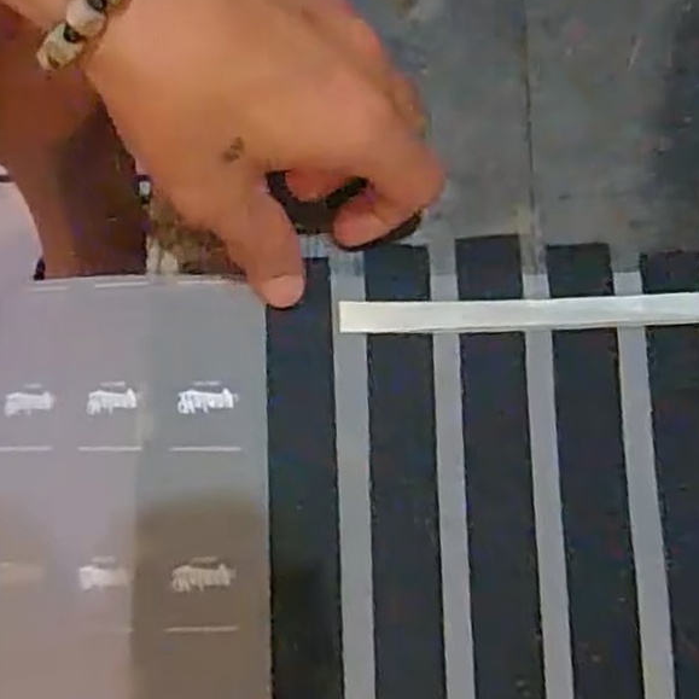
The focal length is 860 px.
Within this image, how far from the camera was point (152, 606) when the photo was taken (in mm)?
317

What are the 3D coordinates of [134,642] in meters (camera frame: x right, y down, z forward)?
(-0.076, 0.102, 0.317)

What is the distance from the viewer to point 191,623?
31.7 centimetres

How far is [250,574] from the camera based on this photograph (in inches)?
12.56

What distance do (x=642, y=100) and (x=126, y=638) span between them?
0.29 m

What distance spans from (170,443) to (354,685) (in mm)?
112

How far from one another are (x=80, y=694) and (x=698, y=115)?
1.065ft

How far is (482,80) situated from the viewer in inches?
13.67

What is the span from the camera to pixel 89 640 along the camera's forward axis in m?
0.32

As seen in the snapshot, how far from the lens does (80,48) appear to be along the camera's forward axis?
21.7 cm

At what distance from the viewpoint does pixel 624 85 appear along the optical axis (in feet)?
1.14

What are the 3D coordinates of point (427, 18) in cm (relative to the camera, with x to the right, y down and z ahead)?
(3.3, -13.9, 34.5)

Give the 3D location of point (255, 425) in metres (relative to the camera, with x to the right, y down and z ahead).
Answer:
(-0.034, 0.026, 0.321)

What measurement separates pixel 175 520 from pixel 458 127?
0.19m

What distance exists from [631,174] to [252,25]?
7.01 inches

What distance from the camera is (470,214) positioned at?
0.34 meters

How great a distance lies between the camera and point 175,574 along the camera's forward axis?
318 mm
